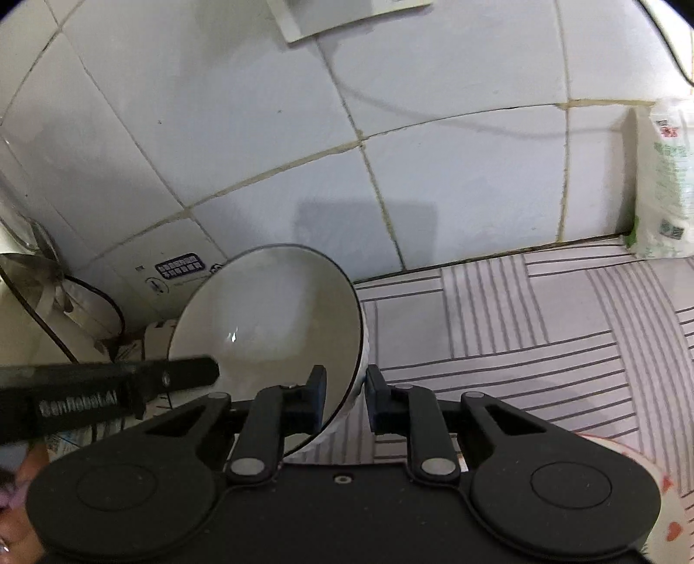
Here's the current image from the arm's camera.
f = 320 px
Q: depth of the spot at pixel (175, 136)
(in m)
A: 0.200
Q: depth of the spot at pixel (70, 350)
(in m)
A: 0.264
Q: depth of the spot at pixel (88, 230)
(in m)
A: 0.274
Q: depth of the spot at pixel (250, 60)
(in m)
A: 0.158
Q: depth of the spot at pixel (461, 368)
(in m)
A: 0.222
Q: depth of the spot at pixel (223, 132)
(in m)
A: 0.201
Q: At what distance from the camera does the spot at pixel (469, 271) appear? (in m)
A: 0.268
